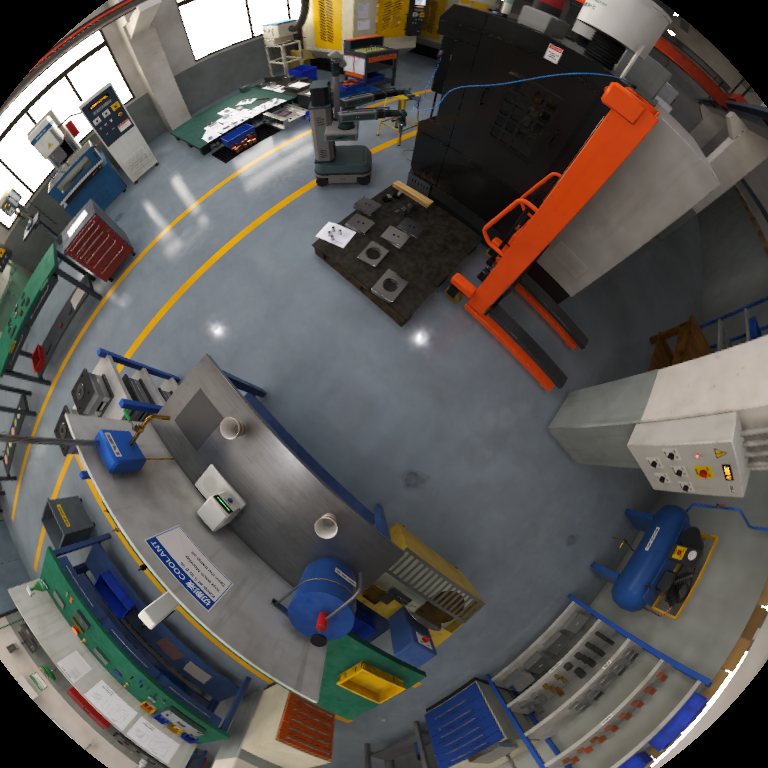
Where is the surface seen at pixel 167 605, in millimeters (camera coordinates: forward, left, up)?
(604, 803, -822)

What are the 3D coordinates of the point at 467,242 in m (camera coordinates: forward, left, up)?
(2.188, -0.723, 1.225)

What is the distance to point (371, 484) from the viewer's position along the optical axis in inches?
76.55

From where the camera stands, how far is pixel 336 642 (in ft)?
3.204

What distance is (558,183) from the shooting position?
2.781ft

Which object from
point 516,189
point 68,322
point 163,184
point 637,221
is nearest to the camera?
point 637,221

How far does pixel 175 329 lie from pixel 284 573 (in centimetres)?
218.2

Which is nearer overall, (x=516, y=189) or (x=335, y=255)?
(x=516, y=189)

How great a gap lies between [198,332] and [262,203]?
1.456 metres

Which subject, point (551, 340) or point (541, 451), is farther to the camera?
point (551, 340)

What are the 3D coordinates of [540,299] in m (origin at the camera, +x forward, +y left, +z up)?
(2.071, -1.311, 0.708)

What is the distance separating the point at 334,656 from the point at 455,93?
3.440m

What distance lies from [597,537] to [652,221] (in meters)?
2.719

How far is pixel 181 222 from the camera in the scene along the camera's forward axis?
222.8 centimetres

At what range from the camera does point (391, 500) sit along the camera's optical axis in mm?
1933

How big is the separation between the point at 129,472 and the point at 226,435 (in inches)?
17.72

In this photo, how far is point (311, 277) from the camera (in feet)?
7.160

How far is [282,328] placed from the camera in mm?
2094

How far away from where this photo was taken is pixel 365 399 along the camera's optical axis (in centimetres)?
204.5

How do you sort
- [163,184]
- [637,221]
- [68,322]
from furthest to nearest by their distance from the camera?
[163,184] > [68,322] > [637,221]

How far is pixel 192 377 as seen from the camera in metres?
1.153

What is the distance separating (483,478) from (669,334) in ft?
9.251

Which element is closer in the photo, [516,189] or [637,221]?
[637,221]
